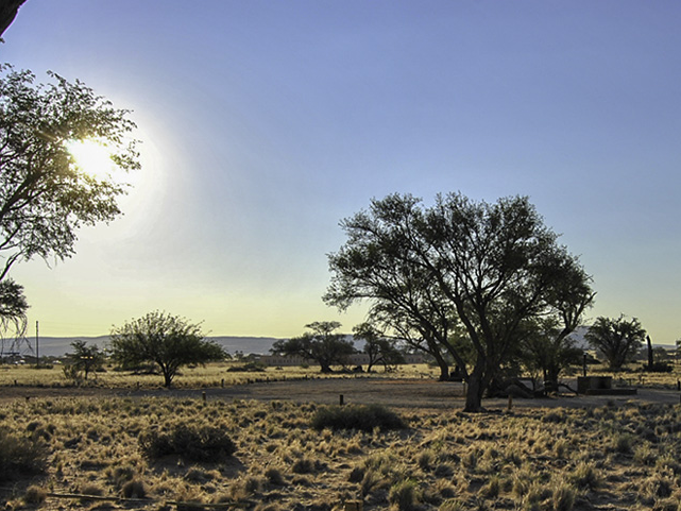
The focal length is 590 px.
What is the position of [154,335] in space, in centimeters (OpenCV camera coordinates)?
(-1674, 718, 5328)

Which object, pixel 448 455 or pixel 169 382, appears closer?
pixel 448 455

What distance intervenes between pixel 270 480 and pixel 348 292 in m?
17.5

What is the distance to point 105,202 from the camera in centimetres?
1133

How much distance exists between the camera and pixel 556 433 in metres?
19.1

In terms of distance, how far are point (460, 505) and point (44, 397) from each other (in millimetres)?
31222

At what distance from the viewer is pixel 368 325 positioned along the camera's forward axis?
111ft

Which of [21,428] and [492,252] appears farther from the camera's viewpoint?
[492,252]

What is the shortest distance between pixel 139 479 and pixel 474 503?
267 inches

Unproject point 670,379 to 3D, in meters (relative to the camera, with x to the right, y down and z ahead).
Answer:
(33.01, 12.42, 59.73)

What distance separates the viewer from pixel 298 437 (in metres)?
18.8

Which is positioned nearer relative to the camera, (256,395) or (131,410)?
(131,410)

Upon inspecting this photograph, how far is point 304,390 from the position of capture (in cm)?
4572

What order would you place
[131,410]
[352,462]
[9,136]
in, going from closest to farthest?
[9,136], [352,462], [131,410]

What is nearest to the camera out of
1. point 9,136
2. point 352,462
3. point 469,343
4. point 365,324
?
point 9,136

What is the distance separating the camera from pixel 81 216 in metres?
11.3

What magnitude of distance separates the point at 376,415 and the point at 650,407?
50.7 ft

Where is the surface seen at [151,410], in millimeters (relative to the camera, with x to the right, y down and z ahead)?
(-8342, 6845, 26108)

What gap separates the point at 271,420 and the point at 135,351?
110 ft

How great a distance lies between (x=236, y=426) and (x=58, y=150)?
13525 millimetres

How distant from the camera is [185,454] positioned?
14.8 meters

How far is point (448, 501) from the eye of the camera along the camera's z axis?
10789 mm

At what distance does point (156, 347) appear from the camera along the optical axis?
52968 mm
